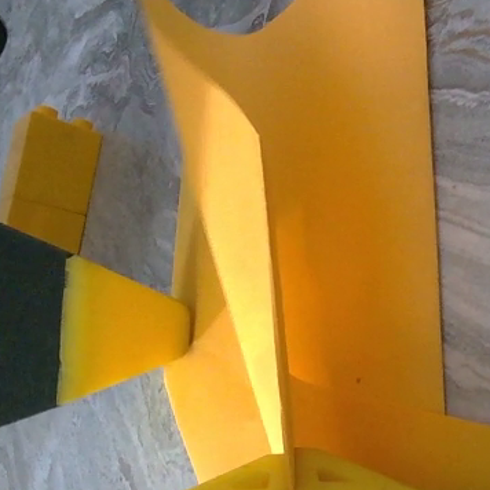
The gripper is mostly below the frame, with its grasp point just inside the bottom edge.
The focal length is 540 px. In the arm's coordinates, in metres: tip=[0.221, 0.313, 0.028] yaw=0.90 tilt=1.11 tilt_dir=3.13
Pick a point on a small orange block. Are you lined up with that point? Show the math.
Small orange block: pixel (51, 180)
Spot straight below the gripper: (345, 479)
Offset right in the picture ≈ -0.147 m
Offset up in the picture ≈ 0.123 m
Picture right, in the arm's axes = (cos(yaw), sin(yaw)) = (cos(0.90), sin(0.90)) = (0.622, 0.783)
Picture up, in the arm's axes = (-sin(yaw), cos(yaw)) = (-0.783, 0.622)
Move = offset right × picture right + offset up × picture up = -0.147 × (0.622, 0.783) + 0.123 × (-0.783, 0.622) = (-0.188, -0.039) m
Goal = tip + move = (0.221, 0.313) + (-0.188, -0.039) = (0.033, 0.274) m
Distance to move = √((-0.188)² + (-0.039)²) = 0.192 m
Lined up (within 0.02 m)? 0.192 ≥ 0.02, so no
